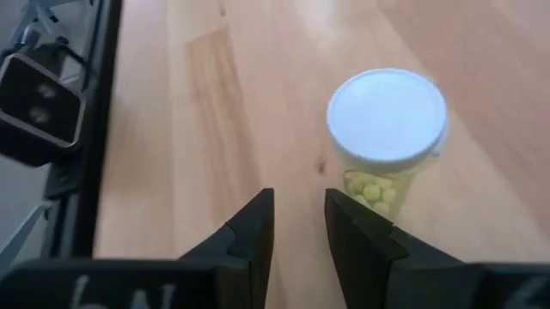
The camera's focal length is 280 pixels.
1. Please tell me the depth of the surface at <122, 240> as seen from the camera. Use centimeters.
14.2 centimeters
2. Tell me the distance between the camera and the surface at <356, 67>. Use centimeters.
15.5 centimeters
3. Estimate the camera's range to the surface at <231, 221>. Use centimeters.
7.6 centimeters
4. How far away from the viewer does the surface at <511, 63> sit in centimeters?
13.2 centimeters
5. In this picture, how far from the camera is the surface at <229, 196> in centimeters?
13.8 centimeters
6. Give the depth of the surface at <107, 140> relative to the camera. Use centimeters.
18.1 centimeters
